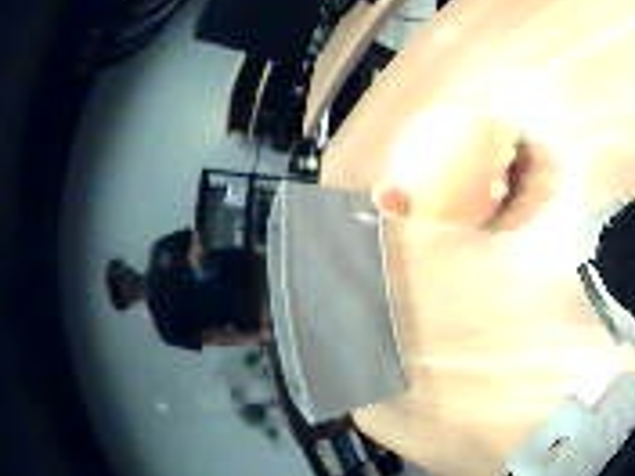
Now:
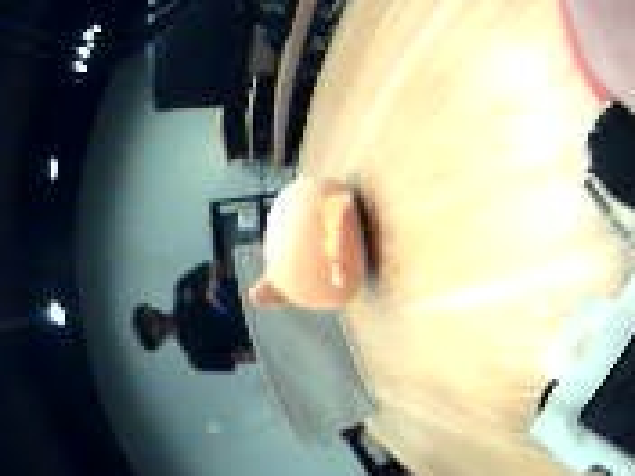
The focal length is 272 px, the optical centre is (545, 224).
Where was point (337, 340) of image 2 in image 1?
[381, 305]
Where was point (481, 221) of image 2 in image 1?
out of view
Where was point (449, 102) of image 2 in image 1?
out of view
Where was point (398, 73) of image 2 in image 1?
[580, 50]
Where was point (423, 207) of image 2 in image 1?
[611, 140]
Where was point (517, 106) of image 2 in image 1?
out of view
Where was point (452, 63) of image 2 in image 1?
out of view
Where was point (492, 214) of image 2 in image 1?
out of view
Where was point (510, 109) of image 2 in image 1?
out of view
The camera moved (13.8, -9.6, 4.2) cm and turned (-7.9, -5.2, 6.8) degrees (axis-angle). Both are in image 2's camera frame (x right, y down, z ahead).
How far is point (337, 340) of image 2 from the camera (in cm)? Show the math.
In image 1: (381, 305)
Lens distortion: too large to triangulate
Depth by eye: about 35.6 cm
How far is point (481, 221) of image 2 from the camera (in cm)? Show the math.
In image 1: out of view, so can't triangulate
Depth by eye: about 12.8 cm
